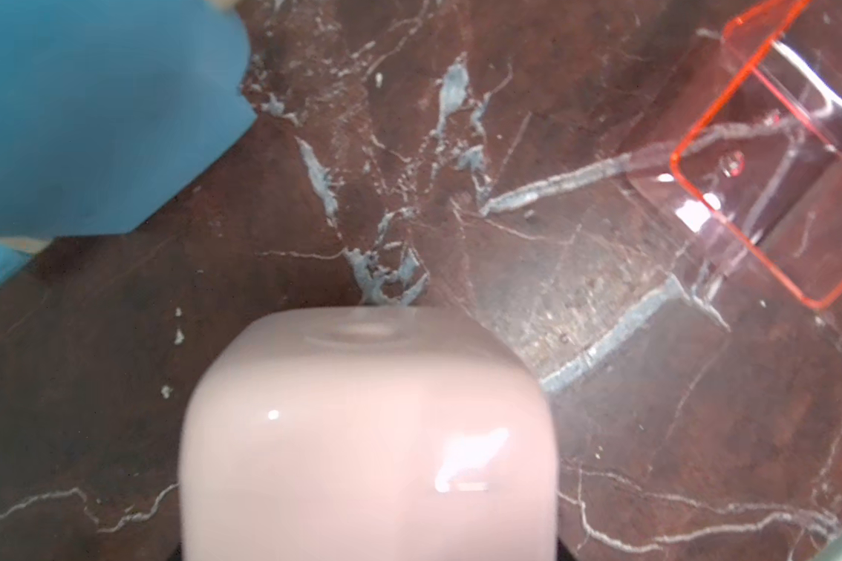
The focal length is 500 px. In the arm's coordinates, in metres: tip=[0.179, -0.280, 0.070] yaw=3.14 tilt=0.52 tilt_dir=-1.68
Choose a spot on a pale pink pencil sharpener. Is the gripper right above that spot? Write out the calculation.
Pale pink pencil sharpener: at (367, 504)
Where the gripper would land: (370, 534)
Offset right in the image ≈ -0.002 m
Offset up in the image ≈ 0.016 m
Image right, in the arm's axes = (cos(yaw), sin(yaw)) = (cos(3.14), sin(3.14)) = (-1.000, 0.002)
Image up, in the arm's axes = (-sin(yaw), cos(yaw)) = (-0.002, -1.000)
Move = offset right * image right + offset up * image up = -0.002 * (-1.000, 0.002) + 0.016 * (-0.002, -1.000) = (0.002, -0.016) m
Target = tip + move = (0.179, -0.280) + (0.002, -0.016) = (0.181, -0.296) m
Distance to move = sqrt(0.002^2 + (-0.016)^2) = 0.016 m
Lined up (within 0.02 m)? 0.016 < 0.02, so yes
